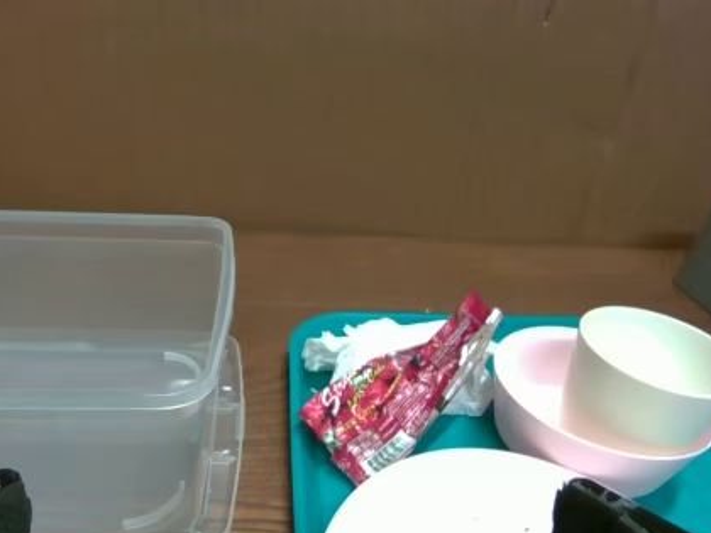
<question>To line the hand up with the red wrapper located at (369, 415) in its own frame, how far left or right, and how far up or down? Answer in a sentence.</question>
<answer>Aligning the claw with the red wrapper located at (369, 415) in the end effector's frame takes 43 mm to the right and 123 mm down.</answer>
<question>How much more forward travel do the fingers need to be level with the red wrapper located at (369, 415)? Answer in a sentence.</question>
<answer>The red wrapper located at (369, 415) is 186 mm ahead.</answer>
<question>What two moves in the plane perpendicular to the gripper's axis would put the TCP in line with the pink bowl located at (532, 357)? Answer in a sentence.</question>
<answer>The alignment correction needed for the pink bowl located at (532, 357) in the gripper's frame is 156 mm to the right and 117 mm down.</answer>
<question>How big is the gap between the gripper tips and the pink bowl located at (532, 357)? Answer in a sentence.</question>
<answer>I estimate 309 mm.</answer>
